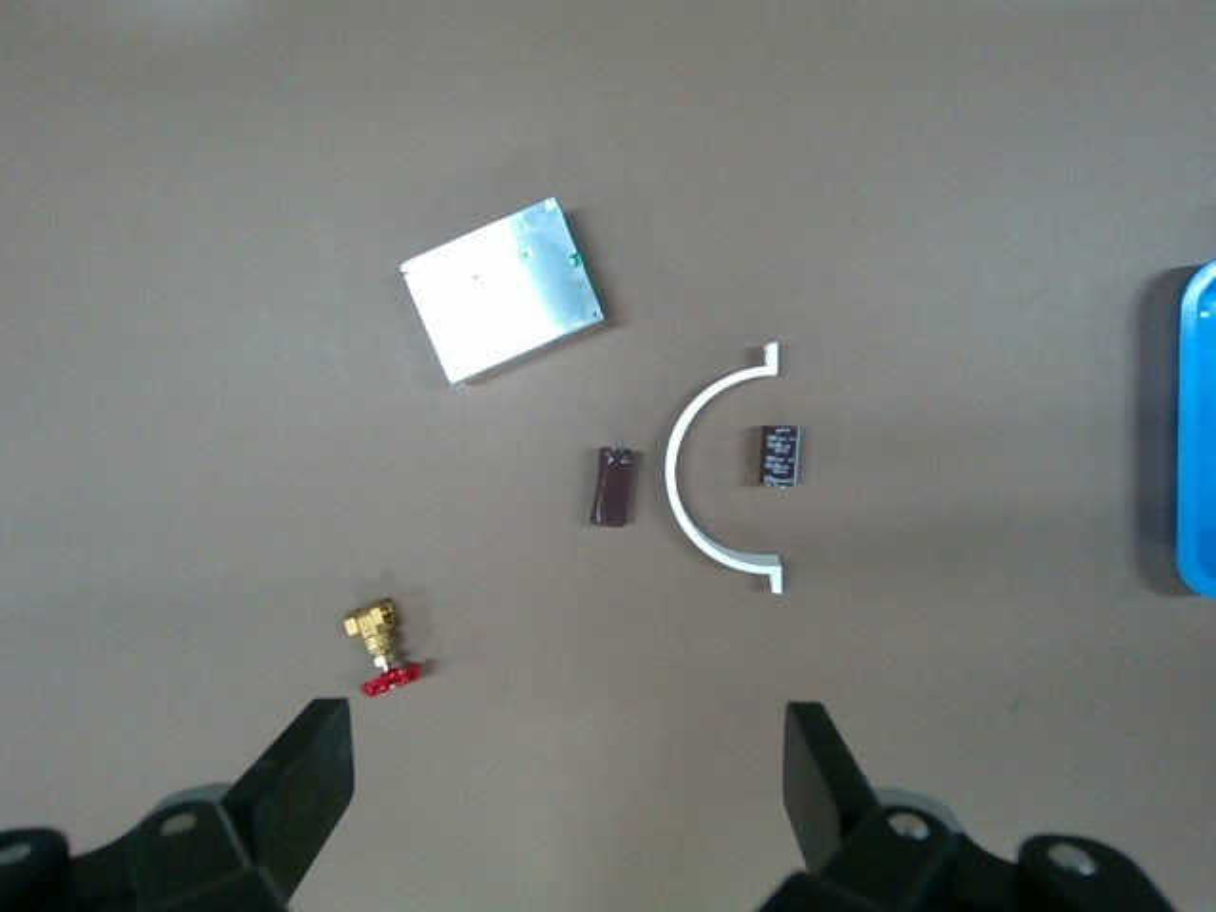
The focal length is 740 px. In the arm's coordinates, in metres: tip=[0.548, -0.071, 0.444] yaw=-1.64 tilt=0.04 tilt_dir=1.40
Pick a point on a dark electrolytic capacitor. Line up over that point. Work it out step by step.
Dark electrolytic capacitor: at (610, 508)
Where the gripper would land: (626, 496)
Offset right in the image ≈ -0.012 m
Offset up in the image ≈ -0.009 m
Image right, in the arm's axes = (cos(yaw), sin(yaw)) = (cos(-1.64), sin(-1.64)) = (-0.069, -0.998)
Image up, in the arm's axes = (-sin(yaw), cos(yaw)) = (0.998, -0.069)
Move = offset right · image right + offset up · image up = -0.012 · (-0.069, -0.998) + (-0.009) · (0.998, -0.069) = (-0.008, 0.013) m
Target = tip + move = (0.548, -0.071) + (-0.008, 0.013) = (0.540, -0.058) m
Length of the move = √((-0.008)² + 0.013²) = 0.015 m
Lined up before the move (within 0.02 m)? 0.015 < 0.02, so yes
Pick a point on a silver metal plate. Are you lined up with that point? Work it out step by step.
Silver metal plate: at (500, 293)
Where the gripper would land: (626, 496)
Offset right in the image ≈ -0.093 m
Offset up in the image ≈ 0.160 m
Image right, in the arm's axes = (cos(yaw), sin(yaw)) = (cos(-1.64), sin(-1.64)) = (-0.069, -0.998)
Image up, in the arm's axes = (-sin(yaw), cos(yaw)) = (0.998, -0.069)
Move = offset right · image right + offset up · image up = -0.093 · (-0.069, -0.998) + 0.160 · (0.998, -0.069) = (0.166, 0.082) m
Target = tip + move = (0.548, -0.071) + (0.166, 0.082) = (0.714, 0.011) m
Length of the move = √(0.166² + 0.082²) = 0.185 m
Lined up (within 0.02 m)? 0.185 ≥ 0.02, so no
